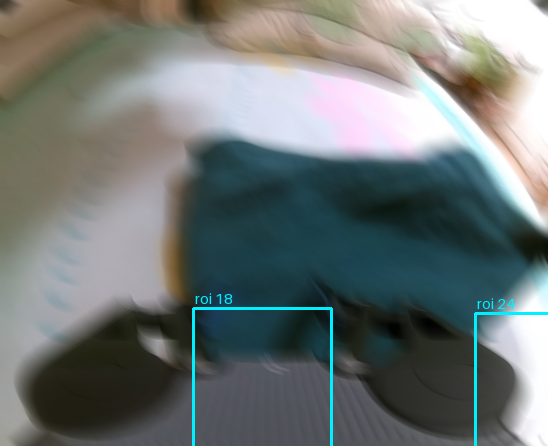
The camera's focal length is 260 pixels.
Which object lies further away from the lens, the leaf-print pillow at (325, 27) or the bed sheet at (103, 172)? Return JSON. {"value": "leaf-print pillow"}
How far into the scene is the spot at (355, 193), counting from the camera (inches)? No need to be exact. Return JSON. {"value_in": 7}
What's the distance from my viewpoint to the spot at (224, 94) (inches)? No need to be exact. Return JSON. {"value_in": 14}
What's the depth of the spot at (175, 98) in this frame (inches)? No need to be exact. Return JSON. {"value_in": 13}
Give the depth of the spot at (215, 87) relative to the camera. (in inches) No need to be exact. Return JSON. {"value_in": 14}
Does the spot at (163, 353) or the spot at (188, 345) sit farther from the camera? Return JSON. {"value": "spot at (163, 353)"}
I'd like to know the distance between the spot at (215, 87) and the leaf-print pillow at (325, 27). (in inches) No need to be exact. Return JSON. {"value_in": 14}
